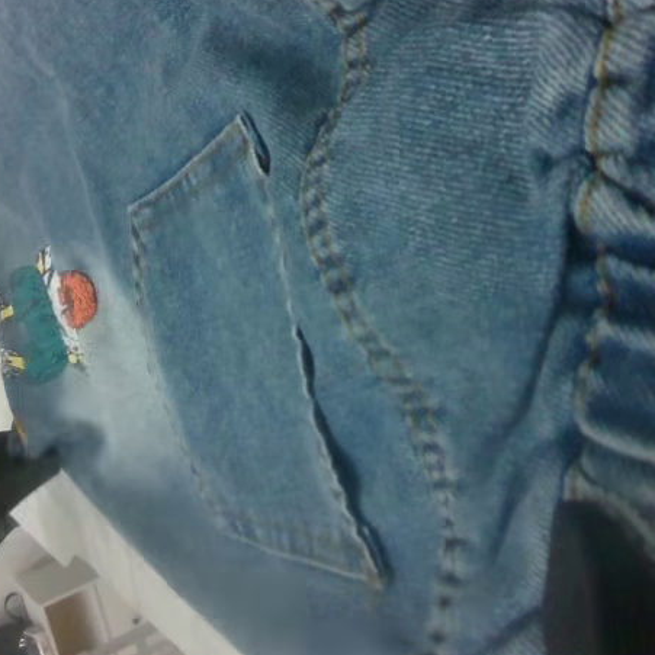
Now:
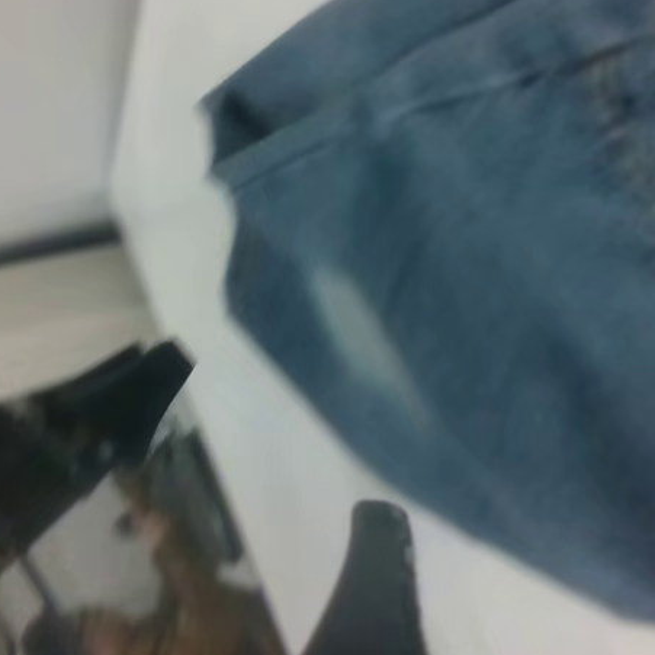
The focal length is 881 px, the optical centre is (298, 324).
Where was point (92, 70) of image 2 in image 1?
out of view
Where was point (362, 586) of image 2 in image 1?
on the gripper
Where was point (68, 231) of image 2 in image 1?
out of view
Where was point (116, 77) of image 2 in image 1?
out of view
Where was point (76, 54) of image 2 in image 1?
out of view
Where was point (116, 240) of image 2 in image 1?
out of view
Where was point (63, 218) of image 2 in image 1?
out of view
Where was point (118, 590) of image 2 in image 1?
out of view
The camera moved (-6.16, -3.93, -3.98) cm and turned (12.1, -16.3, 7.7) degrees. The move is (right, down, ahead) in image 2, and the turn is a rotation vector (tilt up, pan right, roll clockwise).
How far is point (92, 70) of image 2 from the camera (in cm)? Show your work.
Match in image 1: out of view, so can't triangulate
Estimated depth: about 71.2 cm
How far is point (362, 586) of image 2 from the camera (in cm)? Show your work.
Match in image 1: it moves with the camera, so can't triangulate
Estimated depth: about 9.9 cm
